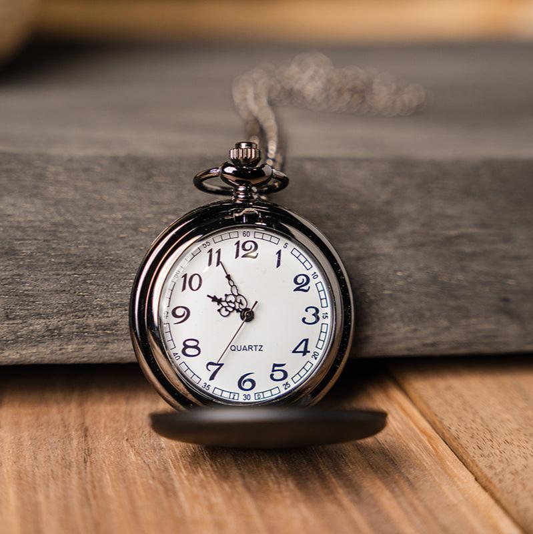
Prompt: Could you tell me the width of the watch dial near 245,316?
[A] 1.7 cm [B] 3.6 cm
Response: B

Prompt: Exceeds 3.2 cm in width: the watch bezel near 198,232?
[A] Yes [B] No
Response: A

Prompt: So how far away from us is the black pocket watch near 255,284 in this picture?
[A] 12.0 cm [B] 34.0 cm [C] 20.2 cm
Response: C

